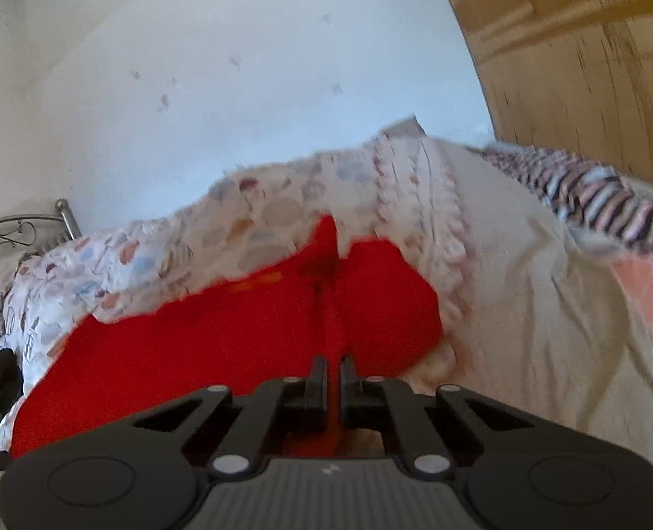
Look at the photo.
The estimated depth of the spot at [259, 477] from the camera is 0.050 m.
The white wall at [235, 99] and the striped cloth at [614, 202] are 1.417 m apart.
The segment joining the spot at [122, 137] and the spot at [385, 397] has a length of 1.827 m.
